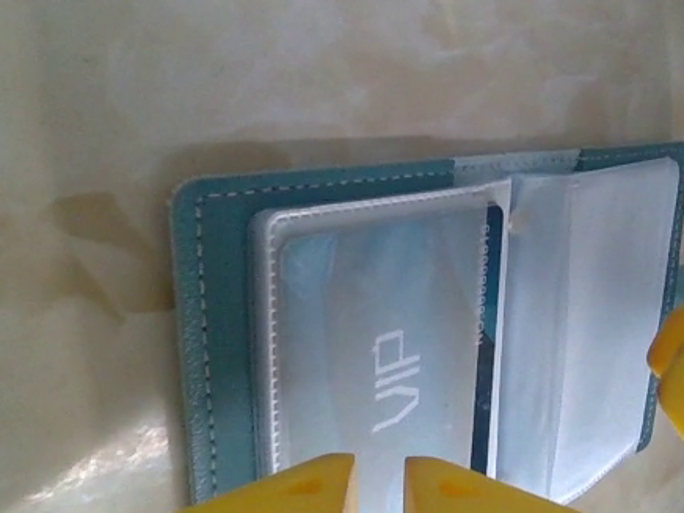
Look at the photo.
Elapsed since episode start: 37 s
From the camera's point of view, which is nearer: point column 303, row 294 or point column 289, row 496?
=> The closer one is point column 289, row 496.
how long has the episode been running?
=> It has been running for 37 seconds.
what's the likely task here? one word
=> Grasping
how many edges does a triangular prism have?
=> 9 edges
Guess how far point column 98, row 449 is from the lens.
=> I'd say 10.1 cm.
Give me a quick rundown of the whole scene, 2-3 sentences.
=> A teal card holder with pale stitching lies open on a shiny beige, marbled-looking surface. Its clear plastic sleeves are visible, and the left one holds a card reading VIP with a dark stripe along one edge. Yellow gripper tips show at the bottom, and another yellow object pokes in at the right edge.
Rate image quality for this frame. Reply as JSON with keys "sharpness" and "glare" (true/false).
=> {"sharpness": "soft", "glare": true}
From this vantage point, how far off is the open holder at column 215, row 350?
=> 10.3 cm.
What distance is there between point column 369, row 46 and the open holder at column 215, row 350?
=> Estimated: 6.1 cm.
